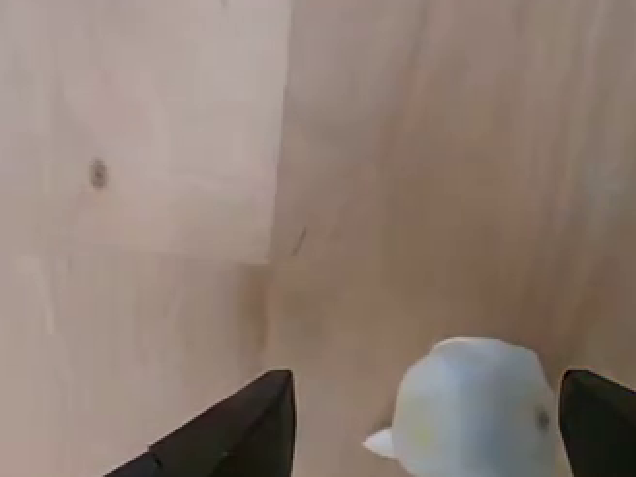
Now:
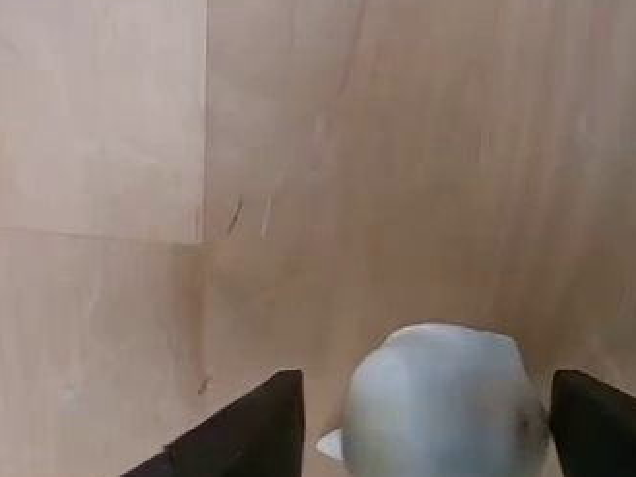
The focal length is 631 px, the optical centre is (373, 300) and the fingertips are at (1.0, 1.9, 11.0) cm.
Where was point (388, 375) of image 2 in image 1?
[428, 379]
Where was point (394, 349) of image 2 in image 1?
[435, 358]
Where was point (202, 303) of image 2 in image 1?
[266, 314]
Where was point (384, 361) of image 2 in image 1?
[426, 368]
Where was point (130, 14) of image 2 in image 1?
[228, 72]
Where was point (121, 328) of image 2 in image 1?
[196, 335]
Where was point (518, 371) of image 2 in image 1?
[540, 379]
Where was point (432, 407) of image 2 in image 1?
[463, 400]
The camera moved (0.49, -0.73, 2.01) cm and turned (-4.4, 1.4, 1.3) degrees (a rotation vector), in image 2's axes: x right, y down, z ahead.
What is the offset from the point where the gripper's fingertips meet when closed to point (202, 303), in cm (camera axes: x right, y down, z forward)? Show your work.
Same point in image 1: (266, 314)
Lens distortion: small
With the camera's turn undone = (266, 314) rotated by (4.4, -1.4, -1.3) degrees = (250, 268)
Shift in x = 250 - 202 = 48 px
Pixels from centre = 250 - 373 = -123 px
Depth = (focal length * move right - pixels from centre * move ahead) / shift = (631 * 0.49 - (-123) * 2.01) / 48 = (309.19 - (-247.23)) / 48 = 556.42 / 48 = 11.6 cm
Right of the camera = (x - centre x) * depth / focal length = (202 - 373) * 11.6 / 631 = -3.1 cm
Down from the camera = (y - centre y) * depth / focal length = (303 - 300) * 11.6 / 631 = 0.1 cm
From the fingertips = (right, down, depth) - fingertips = (-3.1, 0.1, 11.6) - (1.0, 1.9, 11.0) = (-4.1, -1.8, 0.6) cm
If I closed now, would that point be between the fingertips? maybe
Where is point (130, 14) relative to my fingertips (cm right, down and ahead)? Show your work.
Same point in image 1: (228, 72)
Lens distortion: small
With the camera's turn undone = (228, 72) rotated by (4.4, -1.4, -1.3) degrees = (201, 18)
Shift in x = 201 - 130 = 71 px
Pixels from centre = 201 - 373 = -172 px
Depth = (focal length * move right - pixels from centre * move ahead) / shift = (631 * 0.49 - (-172) * 2.01) / 71 = (309.19 - (-345.72)) / 71 = 654.91 / 71 = 9.2 cm
Right of the camera = (x - centre x) * depth / focal length = (130 - 373) * 9.2 / 631 = -3.5 cm
Down from the camera = (y - centre y) * depth / focal length = (14 - 300) * 9.2 / 631 = -4.2 cm
From the fingertips = (right, down, depth) - fingertips = (-3.5, -4.2, 9.2) - (1.0, 1.9, 11.0) = (-4.5, -6.1, -1.8) cm
If I closed now, would that point be between the fingertips? no
